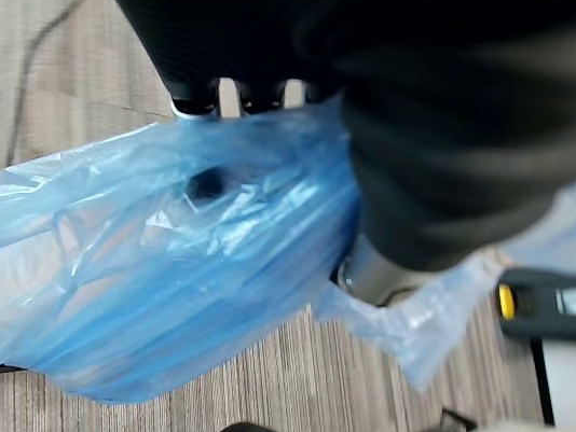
Prompt: If I drew a straight line from the point at (316, 303) to the point at (12, 362), how long would it be?
(1) 660 millimeters (2) 351 millimeters (3) 99 millimeters (4) 187 millimeters
Response: 3

Prompt: If I drew a straight line from the point at (151, 180) to the point at (113, 349), how long would it be?
(1) 56 millimeters (2) 34 millimeters
Response: 1

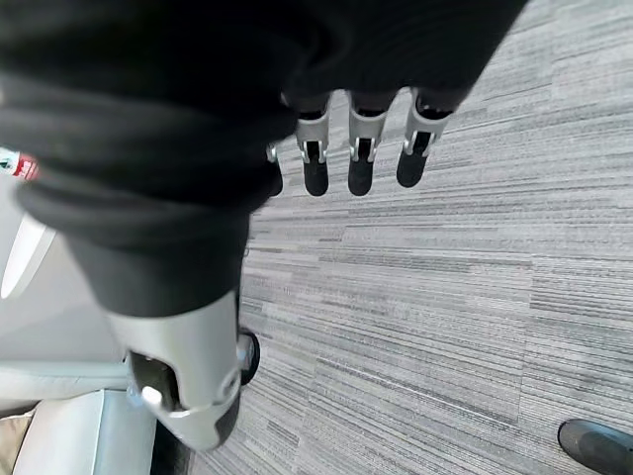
Prompt: If I drew a straight line from the point at (333, 359) to the point at (606, 394), how long would it be?
(1) 231 millimeters (2) 115 millimeters (3) 465 millimeters
Response: 3

Prompt: If I drew a straight line from the point at (440, 95) to the point at (574, 404), how long would it be?
(1) 344 millimeters (2) 576 millimeters
Response: 2

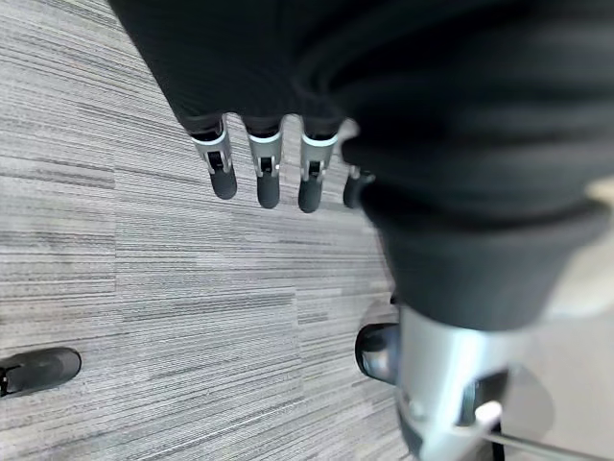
Prompt: If I drew a straight line from the point at (78, 55) to the point at (502, 285), how long would it be?
(1) 246 millimeters (2) 431 millimeters (3) 755 millimeters (4) 1322 millimeters
Response: 3

Prompt: If I drew a straight line from the point at (50, 402) to the point at (577, 424), how long would it be?
(1) 3286 millimeters (2) 1657 millimeters
Response: 2

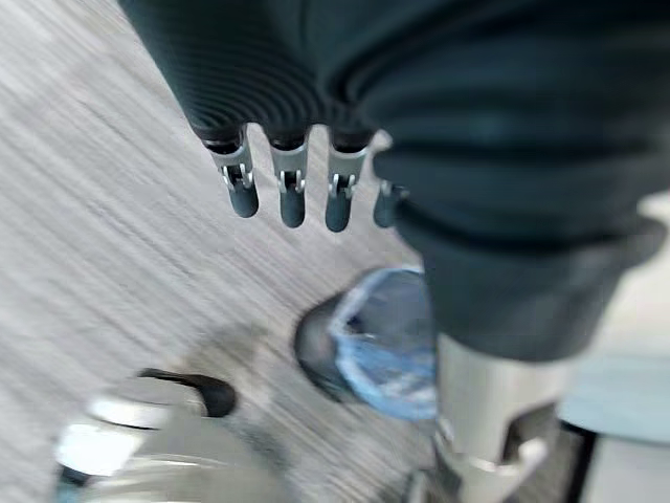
Prompt: If I drew a straight line from the point at (275, 379) to the point at (285, 417), how long would it be?
(1) 71 millimeters (2) 50 millimeters
Response: 1

Prompt: If I drew a straight line from the point at (482, 319) to the point at (333, 92), how long would it be?
(1) 55 millimeters (2) 120 millimeters (3) 81 millimeters
Response: 1

